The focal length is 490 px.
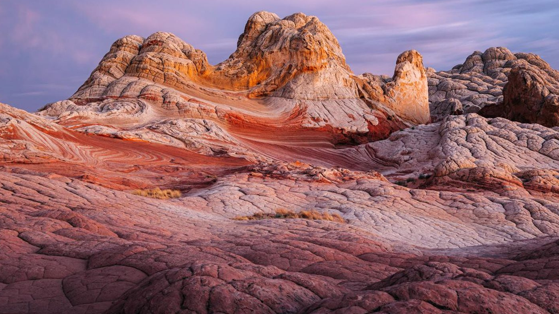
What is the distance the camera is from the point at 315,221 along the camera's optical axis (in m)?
16.5

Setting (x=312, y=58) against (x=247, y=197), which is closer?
(x=247, y=197)

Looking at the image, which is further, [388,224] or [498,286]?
[388,224]

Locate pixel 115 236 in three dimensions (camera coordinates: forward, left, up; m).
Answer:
(12.07, 3.94, -1.93)

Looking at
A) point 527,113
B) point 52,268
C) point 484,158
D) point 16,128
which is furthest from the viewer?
point 527,113

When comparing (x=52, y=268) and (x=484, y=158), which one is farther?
(x=484, y=158)

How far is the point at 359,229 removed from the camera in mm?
16287

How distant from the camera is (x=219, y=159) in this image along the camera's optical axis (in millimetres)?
33649

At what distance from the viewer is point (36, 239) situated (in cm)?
1087

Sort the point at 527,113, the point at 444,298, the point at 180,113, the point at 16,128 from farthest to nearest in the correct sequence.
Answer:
the point at 527,113, the point at 180,113, the point at 16,128, the point at 444,298

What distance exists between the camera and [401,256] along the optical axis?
36.1 ft

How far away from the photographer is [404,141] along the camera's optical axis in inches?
1693

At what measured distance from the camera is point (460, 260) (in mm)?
10100

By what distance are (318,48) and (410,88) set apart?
1357 cm

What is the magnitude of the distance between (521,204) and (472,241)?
17.8ft

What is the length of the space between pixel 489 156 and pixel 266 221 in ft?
76.0

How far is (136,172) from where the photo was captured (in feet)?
89.3

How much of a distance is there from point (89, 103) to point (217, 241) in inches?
1273

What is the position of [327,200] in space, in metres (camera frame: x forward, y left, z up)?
(22.14, -2.19, -2.02)

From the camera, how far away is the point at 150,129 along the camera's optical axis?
3572cm

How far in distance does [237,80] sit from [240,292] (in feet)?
148

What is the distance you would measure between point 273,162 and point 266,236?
1643 cm

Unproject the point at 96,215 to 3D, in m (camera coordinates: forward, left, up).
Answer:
(13.85, 5.04, -1.62)
